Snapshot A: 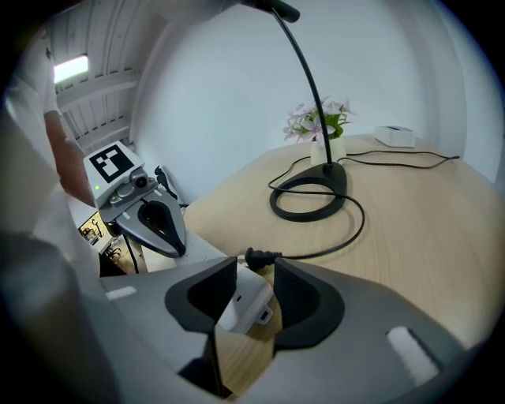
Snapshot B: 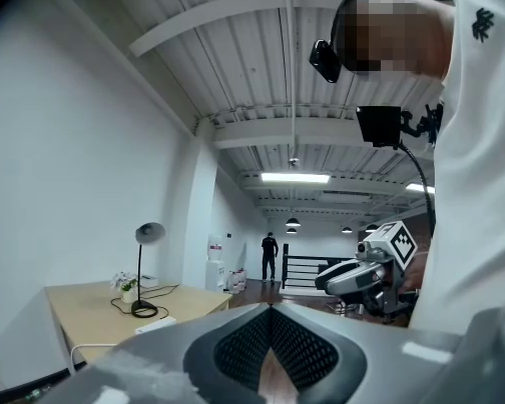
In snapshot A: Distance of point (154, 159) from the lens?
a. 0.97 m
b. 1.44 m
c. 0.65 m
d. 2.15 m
d. 2.15 m

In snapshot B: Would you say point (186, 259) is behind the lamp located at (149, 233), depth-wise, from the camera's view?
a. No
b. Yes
b. Yes

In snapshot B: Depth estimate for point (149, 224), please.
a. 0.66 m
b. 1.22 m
a. 0.66 m

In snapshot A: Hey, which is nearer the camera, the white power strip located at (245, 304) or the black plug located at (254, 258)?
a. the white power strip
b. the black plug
a. the white power strip

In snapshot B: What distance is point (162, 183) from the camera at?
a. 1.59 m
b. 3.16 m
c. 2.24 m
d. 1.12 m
a. 1.59 m

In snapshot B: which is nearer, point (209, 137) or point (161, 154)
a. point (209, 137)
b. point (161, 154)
b. point (161, 154)

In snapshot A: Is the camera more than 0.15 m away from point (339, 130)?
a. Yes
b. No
a. Yes

